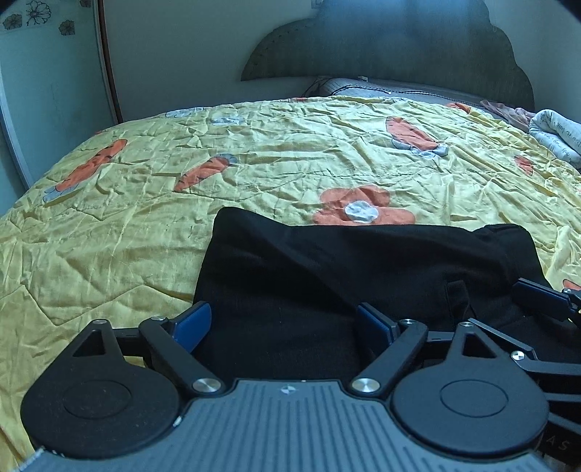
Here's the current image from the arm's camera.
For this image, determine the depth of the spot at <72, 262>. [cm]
20.5 cm
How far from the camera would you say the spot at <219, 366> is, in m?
0.133 m
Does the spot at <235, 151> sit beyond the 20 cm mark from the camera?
yes
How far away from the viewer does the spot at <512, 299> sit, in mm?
148 mm
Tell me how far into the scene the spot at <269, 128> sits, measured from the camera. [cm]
43.8 cm
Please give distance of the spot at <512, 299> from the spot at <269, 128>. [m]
0.428 m
